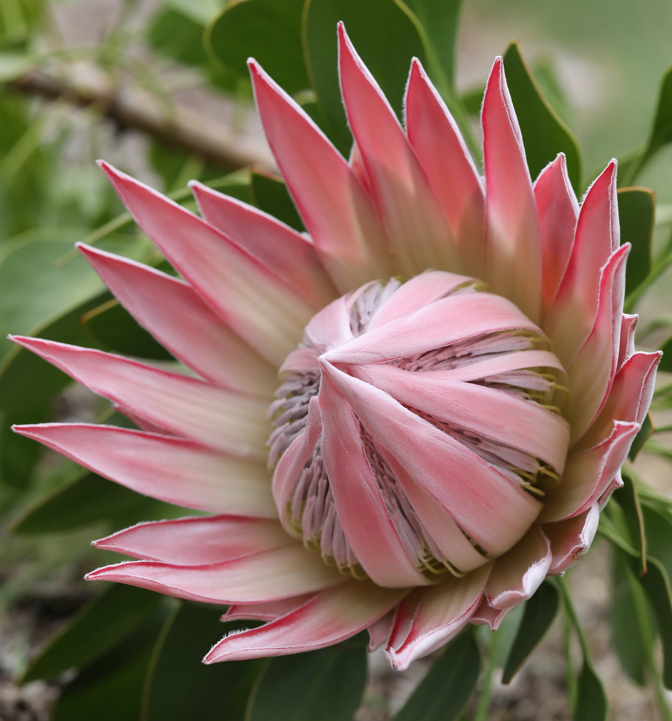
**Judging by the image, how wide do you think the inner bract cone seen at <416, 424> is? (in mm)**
around 81 mm

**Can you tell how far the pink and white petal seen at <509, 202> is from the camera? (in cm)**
around 26.8 cm

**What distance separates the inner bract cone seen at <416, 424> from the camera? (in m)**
around 0.246 m

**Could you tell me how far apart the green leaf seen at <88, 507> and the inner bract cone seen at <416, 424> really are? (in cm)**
around 15.2 cm

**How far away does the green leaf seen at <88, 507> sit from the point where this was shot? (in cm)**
around 35.1 cm

